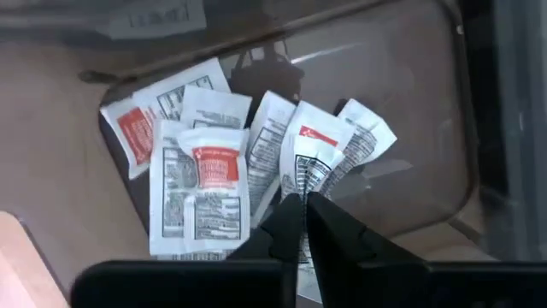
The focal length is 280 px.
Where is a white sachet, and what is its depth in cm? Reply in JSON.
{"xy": [215, 108], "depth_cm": 11.9}
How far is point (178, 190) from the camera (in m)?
0.12
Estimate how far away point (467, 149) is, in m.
0.14
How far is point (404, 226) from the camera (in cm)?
15.1
